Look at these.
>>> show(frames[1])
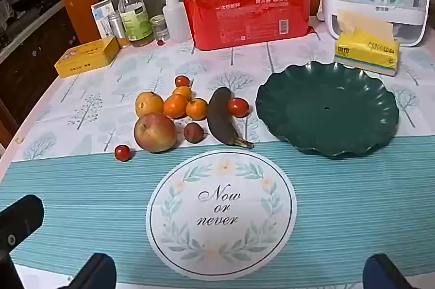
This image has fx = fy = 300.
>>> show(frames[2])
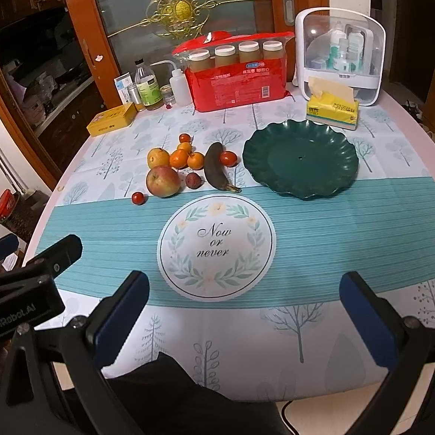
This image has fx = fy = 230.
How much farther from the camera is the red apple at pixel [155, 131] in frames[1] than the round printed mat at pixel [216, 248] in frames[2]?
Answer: 6.8 centimetres
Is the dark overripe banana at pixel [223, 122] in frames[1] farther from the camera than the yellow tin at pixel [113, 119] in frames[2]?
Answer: No
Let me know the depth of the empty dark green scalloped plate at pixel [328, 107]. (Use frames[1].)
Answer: 48.4 centimetres
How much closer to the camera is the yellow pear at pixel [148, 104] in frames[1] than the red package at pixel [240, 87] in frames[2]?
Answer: 9.4 centimetres
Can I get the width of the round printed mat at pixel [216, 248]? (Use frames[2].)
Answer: 20.7 centimetres
